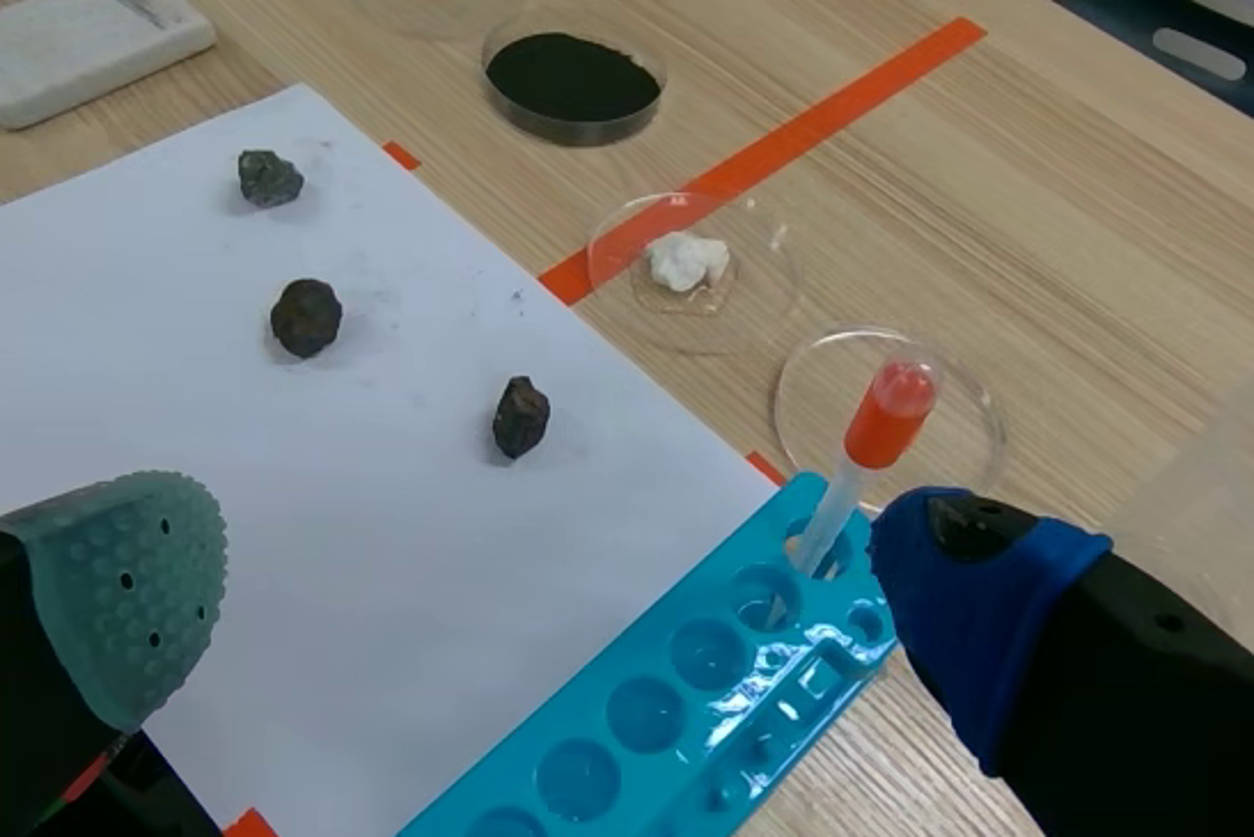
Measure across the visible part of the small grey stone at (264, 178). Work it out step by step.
Physical size ~ 2.5 cm
Edge pixels: (239, 178), (303, 178)
Size in pixels = 303 - 239 = 64 px
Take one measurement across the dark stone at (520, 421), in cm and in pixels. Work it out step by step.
Physical size ~ 2.7 cm
Edge pixels: (510, 457), (531, 384)
Size in pixels = sqrt((531 - 510)**2 + (457 - 384)**2) = 76 px
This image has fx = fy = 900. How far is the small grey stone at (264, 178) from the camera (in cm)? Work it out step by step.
Depth = focal length * physical size / size in pixels = 900 * 2.5 / 64 = 35.2 cm
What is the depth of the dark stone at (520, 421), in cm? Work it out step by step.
Depth = focal length * physical size / size in pixels = 900 * 2.7 / 76 = 32.0 cm
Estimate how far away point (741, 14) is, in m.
0.482
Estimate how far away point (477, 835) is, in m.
0.195
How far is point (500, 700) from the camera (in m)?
0.283
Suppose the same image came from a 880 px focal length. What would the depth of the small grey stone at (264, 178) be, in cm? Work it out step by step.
Depth = focal length * physical size / size in pixels = 880 * 2.5 / 64 = 34.4 cm
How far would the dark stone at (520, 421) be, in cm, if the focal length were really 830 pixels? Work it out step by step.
Depth = focal length * physical size / size in pixels = 830 * 2.7 / 76 = 29.5 cm
